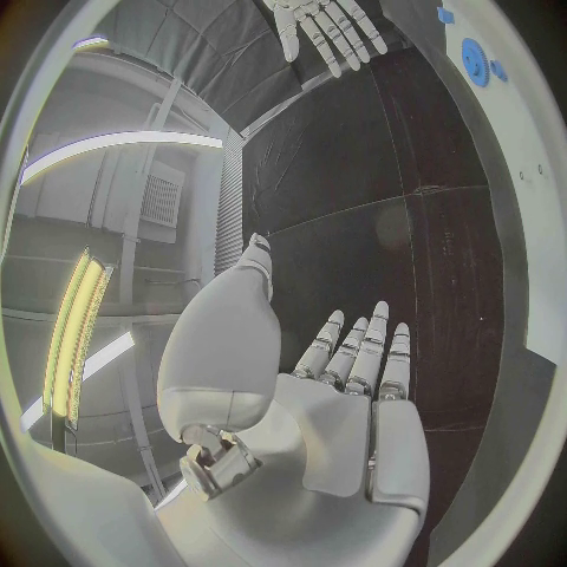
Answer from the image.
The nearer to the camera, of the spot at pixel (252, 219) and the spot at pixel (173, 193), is the spot at pixel (252, 219).
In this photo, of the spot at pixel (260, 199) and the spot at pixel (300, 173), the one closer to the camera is the spot at pixel (300, 173).
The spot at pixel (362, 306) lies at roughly 66.4 centimetres from the camera.
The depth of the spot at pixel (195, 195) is 188.6 centimetres.
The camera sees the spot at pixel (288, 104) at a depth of 88.4 centimetres.
